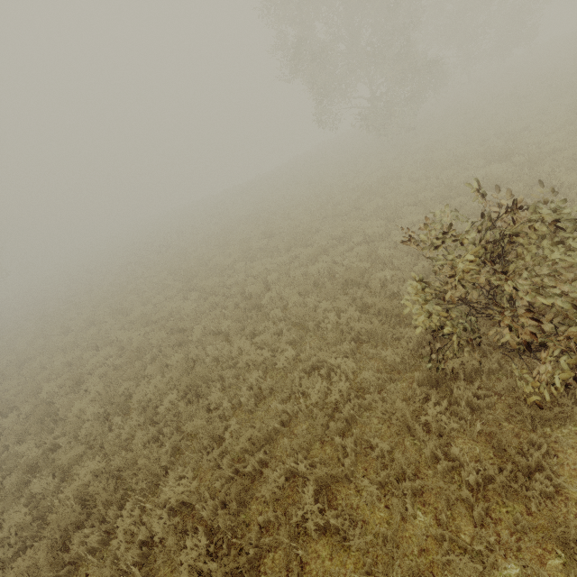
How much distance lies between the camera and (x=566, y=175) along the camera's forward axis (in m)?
8.17

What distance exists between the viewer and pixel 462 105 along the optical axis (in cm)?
2102

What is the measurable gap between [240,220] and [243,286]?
11.0 metres

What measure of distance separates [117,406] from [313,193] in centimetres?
1595

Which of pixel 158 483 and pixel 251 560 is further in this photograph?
pixel 158 483

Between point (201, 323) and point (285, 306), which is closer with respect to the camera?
point (285, 306)

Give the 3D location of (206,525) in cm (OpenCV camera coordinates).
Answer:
(-136, 395, 481)

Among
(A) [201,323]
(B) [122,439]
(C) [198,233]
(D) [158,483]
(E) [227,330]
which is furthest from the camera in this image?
(C) [198,233]

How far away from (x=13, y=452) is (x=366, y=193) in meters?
16.3

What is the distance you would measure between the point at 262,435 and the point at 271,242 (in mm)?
9836

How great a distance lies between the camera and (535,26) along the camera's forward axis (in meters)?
23.7

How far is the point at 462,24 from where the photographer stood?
78.2 feet

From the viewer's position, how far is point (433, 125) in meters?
20.3

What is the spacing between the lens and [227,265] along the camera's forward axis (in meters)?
14.6

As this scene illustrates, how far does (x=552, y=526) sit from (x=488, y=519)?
60 cm

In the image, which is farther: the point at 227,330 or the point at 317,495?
the point at 227,330

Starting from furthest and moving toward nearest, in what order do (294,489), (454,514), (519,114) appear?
(519,114)
(294,489)
(454,514)

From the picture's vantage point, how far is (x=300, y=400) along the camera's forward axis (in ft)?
18.2

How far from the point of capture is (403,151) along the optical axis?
17.4 metres

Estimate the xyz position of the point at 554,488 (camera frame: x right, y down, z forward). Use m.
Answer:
(3.22, 2.43, 3.50)

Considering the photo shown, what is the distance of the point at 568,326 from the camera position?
11.5 feet

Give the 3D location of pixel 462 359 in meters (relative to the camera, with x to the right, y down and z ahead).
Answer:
(2.87, 1.16, 4.75)

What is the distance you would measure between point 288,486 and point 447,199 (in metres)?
10.3
